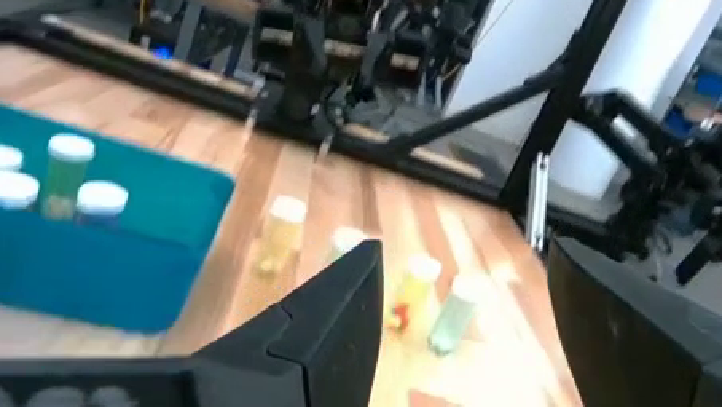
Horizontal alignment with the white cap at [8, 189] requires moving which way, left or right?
left
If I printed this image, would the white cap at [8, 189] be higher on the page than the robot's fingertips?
yes
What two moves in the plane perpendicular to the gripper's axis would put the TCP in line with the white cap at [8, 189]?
left by 24.6 centimetres and down by 5.2 centimetres
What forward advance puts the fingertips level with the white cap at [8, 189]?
17.1 centimetres
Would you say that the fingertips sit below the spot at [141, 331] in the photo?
no
